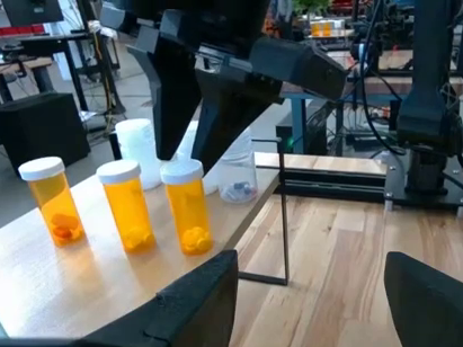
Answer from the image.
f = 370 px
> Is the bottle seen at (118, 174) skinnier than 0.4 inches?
No.
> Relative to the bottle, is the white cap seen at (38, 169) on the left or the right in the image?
Left.
